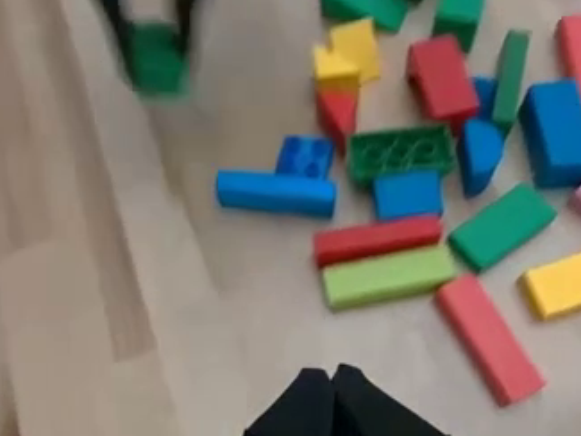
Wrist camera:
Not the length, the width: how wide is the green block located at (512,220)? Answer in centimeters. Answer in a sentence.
It measures about 3.1 cm.
